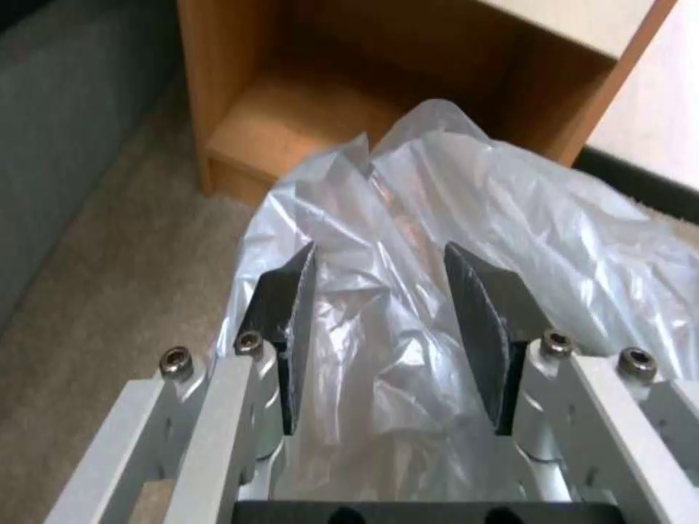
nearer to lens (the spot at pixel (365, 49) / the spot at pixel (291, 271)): the spot at pixel (291, 271)
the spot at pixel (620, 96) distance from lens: 57.8 cm
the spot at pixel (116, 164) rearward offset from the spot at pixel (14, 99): 14.7 cm
